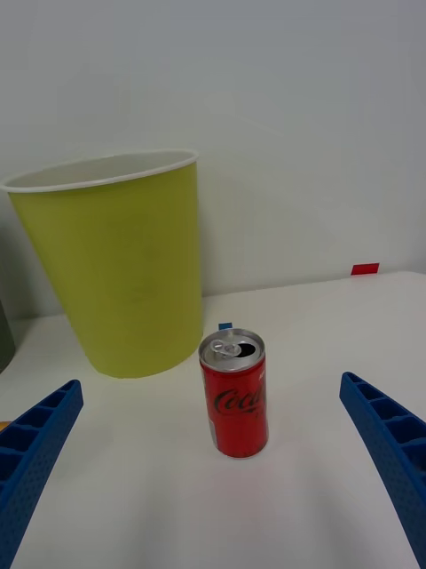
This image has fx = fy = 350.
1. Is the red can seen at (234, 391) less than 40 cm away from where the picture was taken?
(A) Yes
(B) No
A
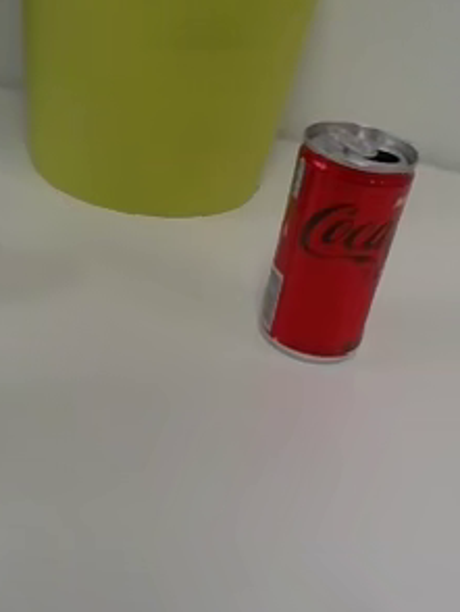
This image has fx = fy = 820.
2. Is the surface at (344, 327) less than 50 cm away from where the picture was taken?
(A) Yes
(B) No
A
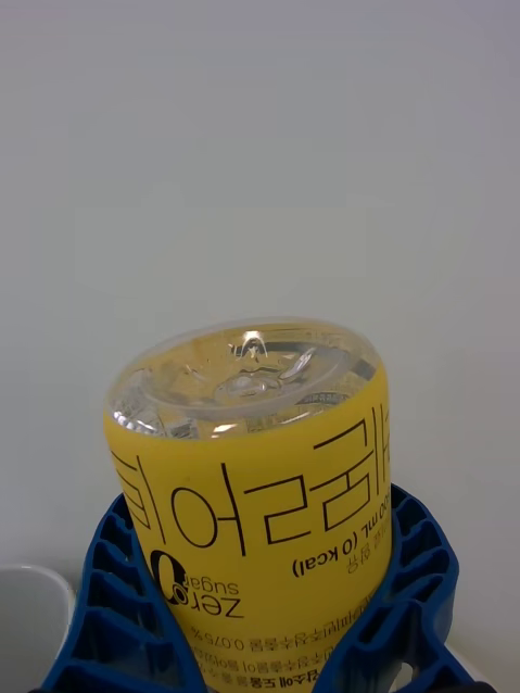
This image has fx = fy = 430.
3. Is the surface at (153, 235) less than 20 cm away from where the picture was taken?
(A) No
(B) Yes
A
